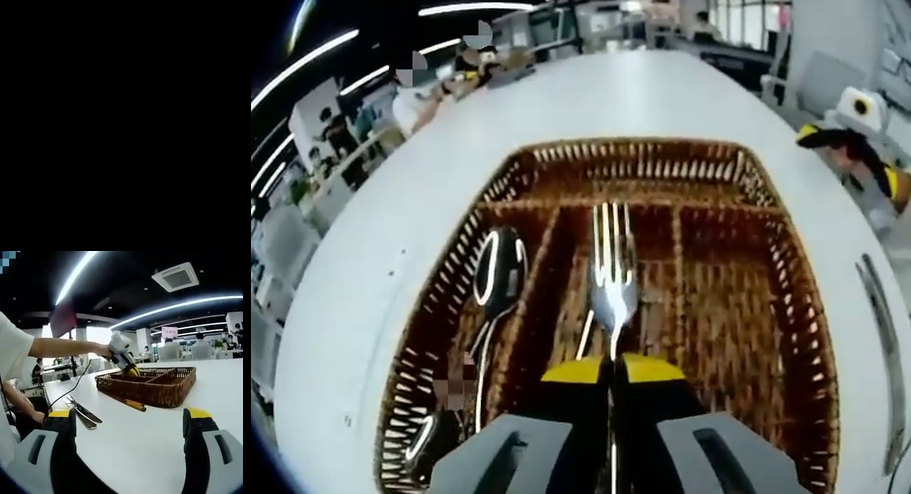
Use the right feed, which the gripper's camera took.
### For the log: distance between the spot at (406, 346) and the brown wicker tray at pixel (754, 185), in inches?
Straight line: 11.9 in.

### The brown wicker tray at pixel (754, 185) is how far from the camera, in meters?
Around 0.178 m.

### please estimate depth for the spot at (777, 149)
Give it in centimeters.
Roughly 26.2 cm from the viewpoint.

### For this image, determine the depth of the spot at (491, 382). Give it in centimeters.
Somewhere near 14.3 cm.

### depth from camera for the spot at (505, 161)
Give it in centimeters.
The depth is 24.2 cm.

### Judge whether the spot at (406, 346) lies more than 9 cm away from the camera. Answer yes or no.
yes

